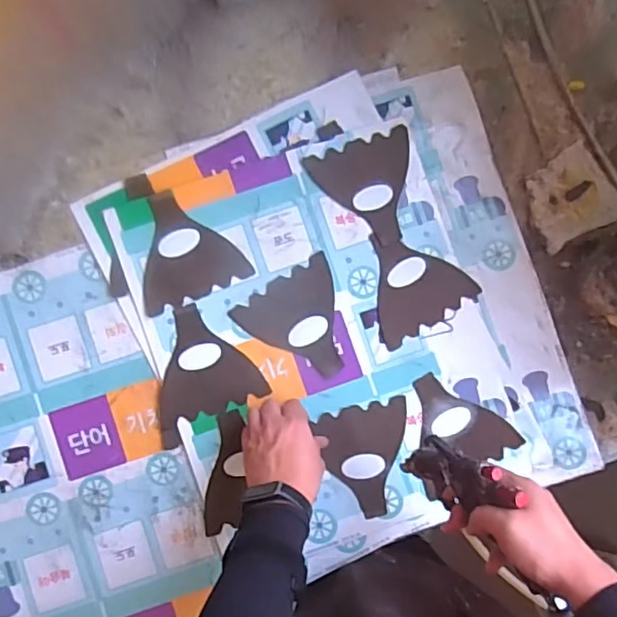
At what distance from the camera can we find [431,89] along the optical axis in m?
0.73

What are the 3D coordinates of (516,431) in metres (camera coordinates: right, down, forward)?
(0.244, 0.148, 0.655)

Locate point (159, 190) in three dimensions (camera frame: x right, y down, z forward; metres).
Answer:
(-0.173, -0.130, 0.687)

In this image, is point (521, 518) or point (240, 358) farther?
point (240, 358)

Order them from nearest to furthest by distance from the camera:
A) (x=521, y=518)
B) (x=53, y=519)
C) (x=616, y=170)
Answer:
(x=521, y=518), (x=53, y=519), (x=616, y=170)

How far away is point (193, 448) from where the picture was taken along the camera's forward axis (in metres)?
0.65

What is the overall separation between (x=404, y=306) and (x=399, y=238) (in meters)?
0.08

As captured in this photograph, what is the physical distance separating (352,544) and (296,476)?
150 mm

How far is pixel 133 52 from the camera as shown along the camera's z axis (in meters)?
0.69

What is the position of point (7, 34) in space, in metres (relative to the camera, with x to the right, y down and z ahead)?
(-0.254, -0.225, 0.515)

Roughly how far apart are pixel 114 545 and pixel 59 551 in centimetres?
6.5

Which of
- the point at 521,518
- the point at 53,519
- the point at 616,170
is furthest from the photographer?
the point at 616,170

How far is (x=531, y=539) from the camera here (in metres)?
0.42

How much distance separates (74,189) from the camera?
2.251ft

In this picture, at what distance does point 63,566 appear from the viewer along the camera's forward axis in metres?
0.63

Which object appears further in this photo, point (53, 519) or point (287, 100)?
point (287, 100)

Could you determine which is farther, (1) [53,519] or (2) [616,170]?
(2) [616,170]

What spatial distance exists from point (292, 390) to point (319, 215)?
0.21 m

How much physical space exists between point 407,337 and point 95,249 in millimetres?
380

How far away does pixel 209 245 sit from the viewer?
680 mm

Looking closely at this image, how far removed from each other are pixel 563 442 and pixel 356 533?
0.876 ft

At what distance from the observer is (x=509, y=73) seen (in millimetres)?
743

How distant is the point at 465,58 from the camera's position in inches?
29.45
